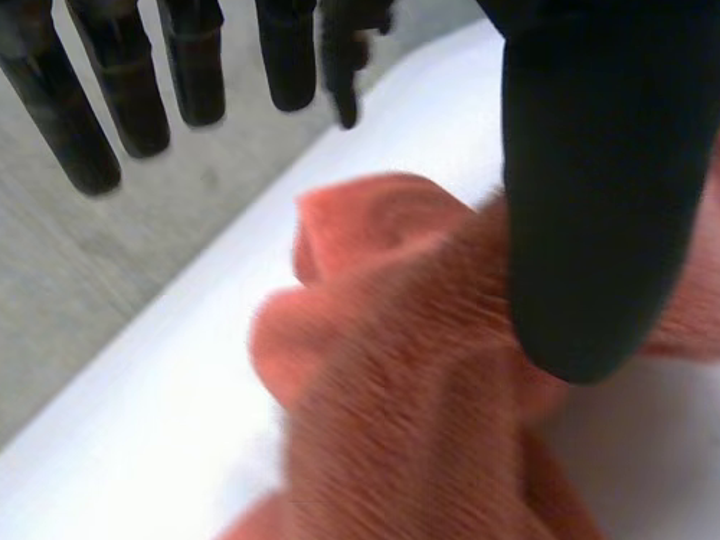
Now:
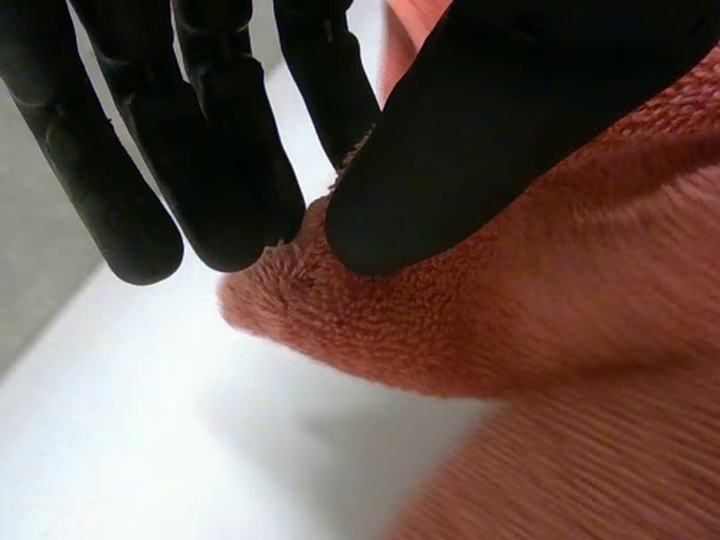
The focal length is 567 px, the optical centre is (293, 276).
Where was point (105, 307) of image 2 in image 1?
[97, 391]
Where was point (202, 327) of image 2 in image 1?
[160, 420]
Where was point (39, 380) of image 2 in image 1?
[38, 448]
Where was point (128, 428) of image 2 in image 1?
[96, 494]
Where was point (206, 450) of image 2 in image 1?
[143, 515]
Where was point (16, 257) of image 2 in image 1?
[32, 342]
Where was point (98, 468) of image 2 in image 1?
[70, 523]
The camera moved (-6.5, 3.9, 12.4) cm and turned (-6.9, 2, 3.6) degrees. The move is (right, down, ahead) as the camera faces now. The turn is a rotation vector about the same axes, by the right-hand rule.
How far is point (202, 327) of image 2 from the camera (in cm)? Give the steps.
Match in image 1: (160, 420)
Lens distortion: small
Without the rotation = (160, 420) rotated by (6.9, -2, -3.6) degrees = (149, 359)
Parallax in x = 149 − 202 = -53 px
Pixels from centre = 149 − 293 = -144 px
Depth = (focal length × move right − pixels from centre × move ahead) ÷ parallax = (567 × (-6.5) − (-144) × 12.4) ÷ (-53) = (-3685.5 − (-1785.6)) ÷ (-53) = -1899.9 ÷ (-53) = 35.8 cm
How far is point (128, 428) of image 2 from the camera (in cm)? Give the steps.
Match in image 1: (96, 494)
Lens distortion: small
Without the rotation = (96, 494) rotated by (6.9, -2, -3.6) degrees = (93, 433)
Parallax in x = 93 − 128 = -35 px
Pixels from centre = 93 − 293 = -200 px
Depth = (focal length × move right − pixels from centre × move ahead) ÷ parallax = (567 × (-6.5) − (-200) × 12.4) ÷ (-35) = (-3685.5 − (-2480)) ÷ (-35) = -1205.5 ÷ (-35) = 34.4 cm
